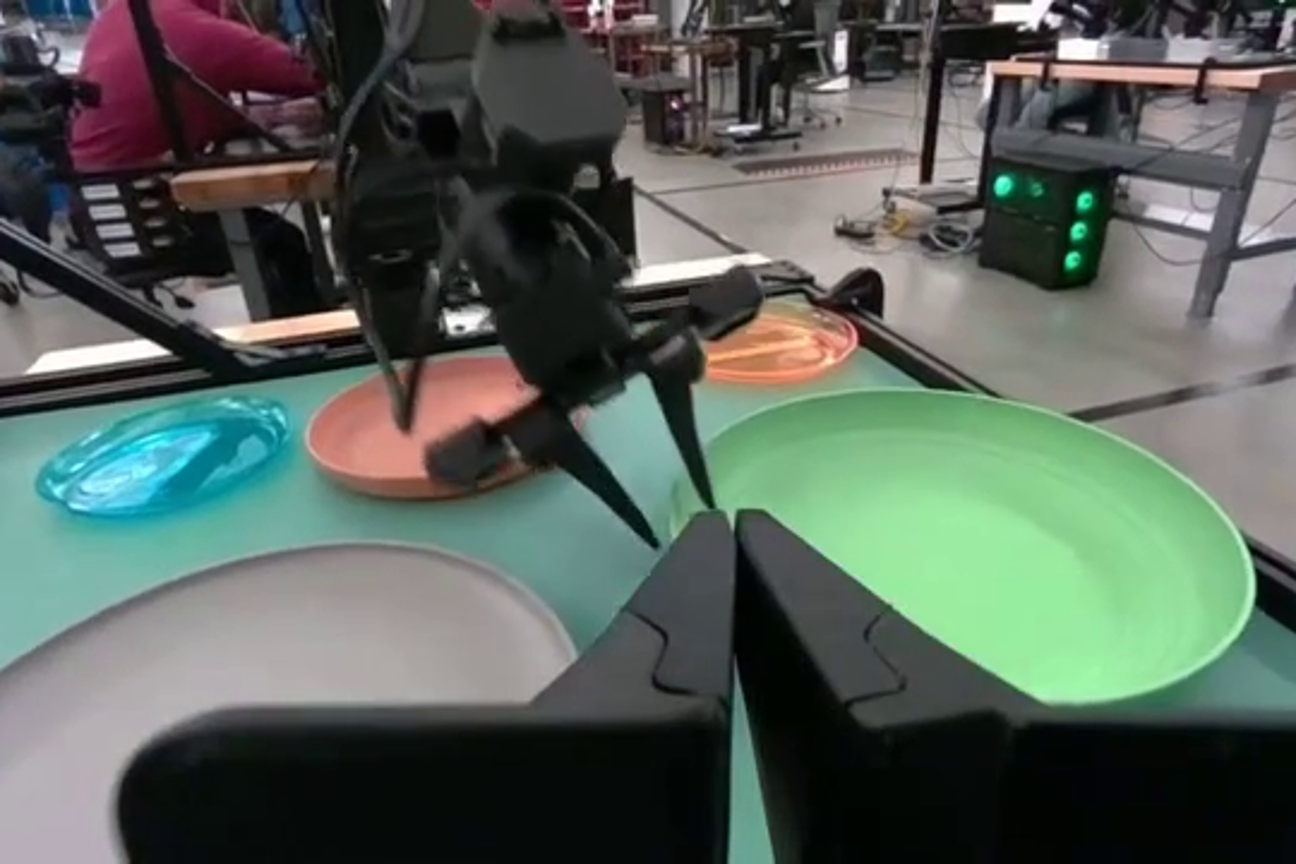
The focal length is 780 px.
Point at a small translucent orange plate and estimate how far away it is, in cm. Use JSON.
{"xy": [798, 339], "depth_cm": 64.5}
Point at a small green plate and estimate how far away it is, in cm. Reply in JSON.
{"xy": [1016, 526], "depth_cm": 42.6}
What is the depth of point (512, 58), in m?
0.314
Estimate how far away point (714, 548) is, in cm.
9.1
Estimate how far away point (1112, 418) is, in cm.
238.9
